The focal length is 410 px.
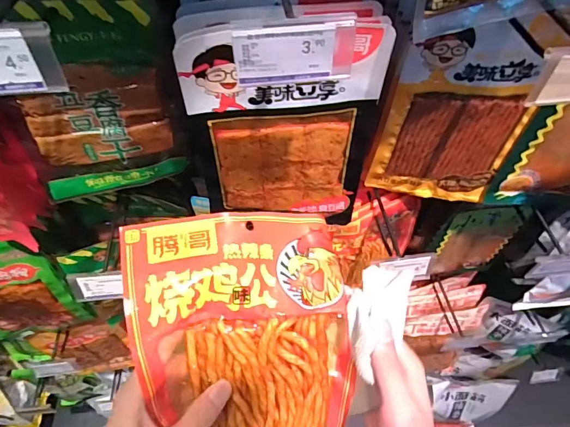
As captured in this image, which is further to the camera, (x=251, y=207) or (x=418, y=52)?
(x=251, y=207)

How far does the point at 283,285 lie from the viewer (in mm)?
327

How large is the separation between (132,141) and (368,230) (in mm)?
373

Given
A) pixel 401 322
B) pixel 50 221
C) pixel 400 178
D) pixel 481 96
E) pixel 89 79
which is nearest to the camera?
pixel 401 322

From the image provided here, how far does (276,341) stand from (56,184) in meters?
0.339

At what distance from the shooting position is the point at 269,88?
364 millimetres

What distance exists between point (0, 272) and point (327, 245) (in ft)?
1.639

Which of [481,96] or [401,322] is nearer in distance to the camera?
[401,322]

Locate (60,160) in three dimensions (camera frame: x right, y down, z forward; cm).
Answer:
(-25.4, -6.0, 46.4)

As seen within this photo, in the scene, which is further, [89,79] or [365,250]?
[365,250]

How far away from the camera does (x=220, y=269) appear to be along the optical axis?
0.306 metres

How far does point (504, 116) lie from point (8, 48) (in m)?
0.477

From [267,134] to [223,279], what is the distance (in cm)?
16.2

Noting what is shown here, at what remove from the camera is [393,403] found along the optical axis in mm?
300

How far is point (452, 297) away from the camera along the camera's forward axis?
3.018 ft

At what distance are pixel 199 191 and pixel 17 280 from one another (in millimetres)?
295

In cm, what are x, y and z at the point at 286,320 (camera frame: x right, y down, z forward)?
(0.1, 8.3, 31.9)

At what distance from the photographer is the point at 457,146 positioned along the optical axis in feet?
1.669

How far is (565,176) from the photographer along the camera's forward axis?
0.532 meters

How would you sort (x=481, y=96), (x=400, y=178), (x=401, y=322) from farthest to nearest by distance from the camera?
1. (x=400, y=178)
2. (x=481, y=96)
3. (x=401, y=322)

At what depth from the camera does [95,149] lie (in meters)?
0.461

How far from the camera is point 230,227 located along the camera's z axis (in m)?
0.323

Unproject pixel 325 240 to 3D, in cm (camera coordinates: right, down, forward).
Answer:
(3.5, 2.4, 35.8)
